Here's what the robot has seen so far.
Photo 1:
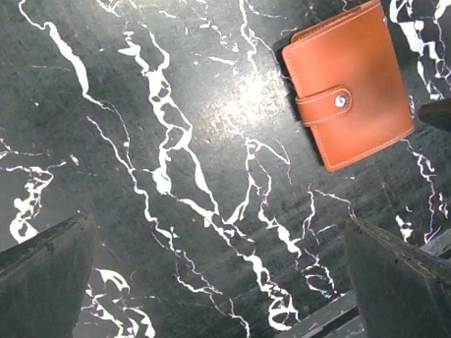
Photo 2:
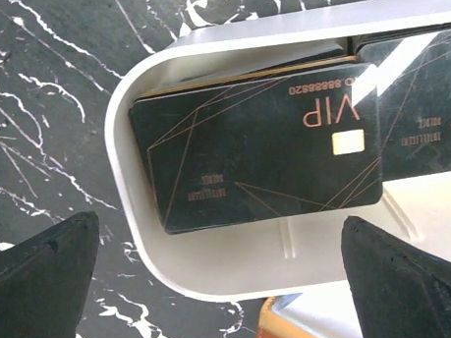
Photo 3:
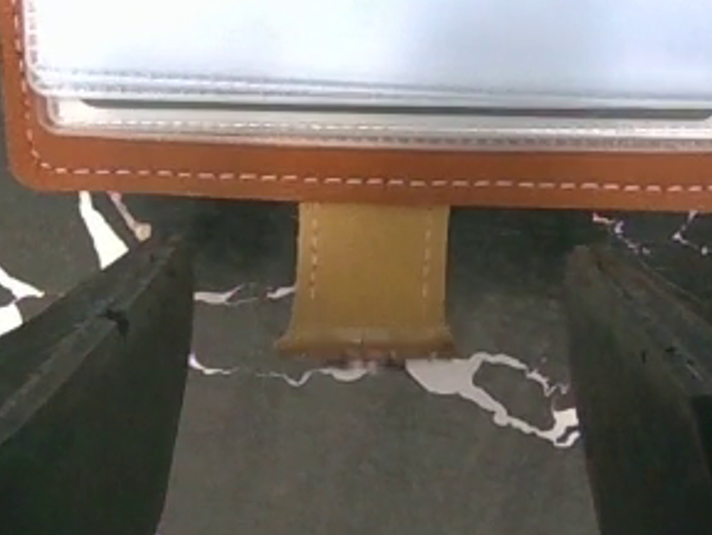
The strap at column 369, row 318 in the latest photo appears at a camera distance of 149 millimeters.
